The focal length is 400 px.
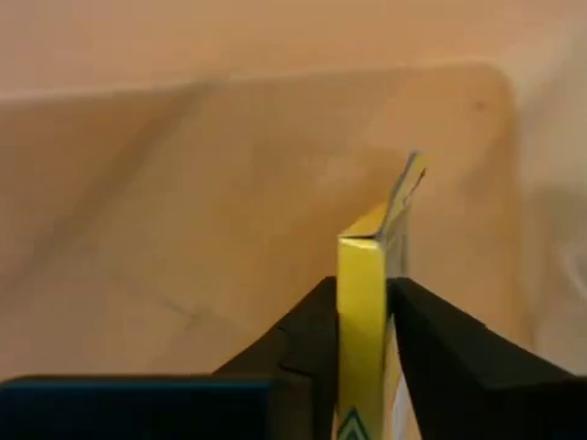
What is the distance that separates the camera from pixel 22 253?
0.394ft

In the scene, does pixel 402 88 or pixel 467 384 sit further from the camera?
pixel 402 88

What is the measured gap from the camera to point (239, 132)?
0.129m

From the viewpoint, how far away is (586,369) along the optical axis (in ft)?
0.592

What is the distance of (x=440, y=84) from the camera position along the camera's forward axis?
0.470 feet

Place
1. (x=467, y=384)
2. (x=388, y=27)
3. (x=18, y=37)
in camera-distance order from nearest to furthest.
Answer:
(x=467, y=384)
(x=18, y=37)
(x=388, y=27)

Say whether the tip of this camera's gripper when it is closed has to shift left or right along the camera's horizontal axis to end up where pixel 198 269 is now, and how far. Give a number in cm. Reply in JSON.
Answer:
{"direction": "left", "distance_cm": 5.1}

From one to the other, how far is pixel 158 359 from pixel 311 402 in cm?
9.3

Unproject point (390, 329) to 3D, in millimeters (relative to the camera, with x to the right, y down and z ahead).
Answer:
(23, 25, 90)

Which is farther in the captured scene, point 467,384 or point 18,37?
point 18,37

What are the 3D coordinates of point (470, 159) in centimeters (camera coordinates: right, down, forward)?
(7.0, -2.4, 15.0)

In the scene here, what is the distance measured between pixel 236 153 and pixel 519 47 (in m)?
0.118

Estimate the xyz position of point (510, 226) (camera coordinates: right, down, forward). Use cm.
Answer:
(9.2, 0.3, 15.9)

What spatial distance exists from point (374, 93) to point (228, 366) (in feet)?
0.354

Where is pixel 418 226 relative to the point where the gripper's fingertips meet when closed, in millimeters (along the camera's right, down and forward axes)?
(28, -17, 42)

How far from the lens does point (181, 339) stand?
5.29 inches

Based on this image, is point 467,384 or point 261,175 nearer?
point 467,384

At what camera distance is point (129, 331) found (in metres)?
0.130

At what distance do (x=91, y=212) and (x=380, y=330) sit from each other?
0.092 m

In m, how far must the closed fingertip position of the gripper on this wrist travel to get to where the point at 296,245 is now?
0.038

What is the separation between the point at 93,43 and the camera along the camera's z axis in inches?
4.64

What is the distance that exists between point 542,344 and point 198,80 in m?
0.182

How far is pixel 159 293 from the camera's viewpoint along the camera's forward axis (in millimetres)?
131

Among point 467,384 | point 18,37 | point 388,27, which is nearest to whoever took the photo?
point 467,384

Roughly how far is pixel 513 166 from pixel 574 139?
34 millimetres

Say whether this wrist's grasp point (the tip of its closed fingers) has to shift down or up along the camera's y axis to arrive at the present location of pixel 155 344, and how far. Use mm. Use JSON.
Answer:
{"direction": "down", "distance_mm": 20}

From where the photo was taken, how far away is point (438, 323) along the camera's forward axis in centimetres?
7.4
